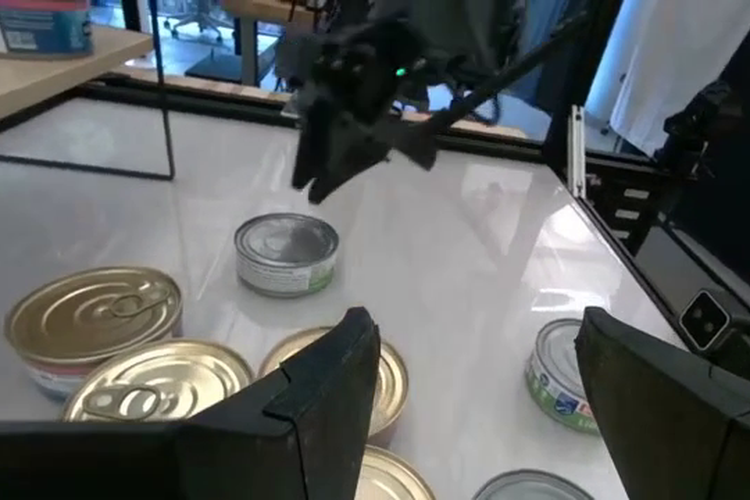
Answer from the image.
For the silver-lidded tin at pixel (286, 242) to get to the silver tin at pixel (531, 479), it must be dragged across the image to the right.
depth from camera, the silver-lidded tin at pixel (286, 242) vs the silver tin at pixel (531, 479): farther
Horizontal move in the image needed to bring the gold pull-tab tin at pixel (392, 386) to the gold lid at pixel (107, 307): left.
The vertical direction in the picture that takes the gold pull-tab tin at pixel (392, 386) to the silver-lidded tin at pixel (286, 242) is up.
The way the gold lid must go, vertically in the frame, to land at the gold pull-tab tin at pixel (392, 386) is down.
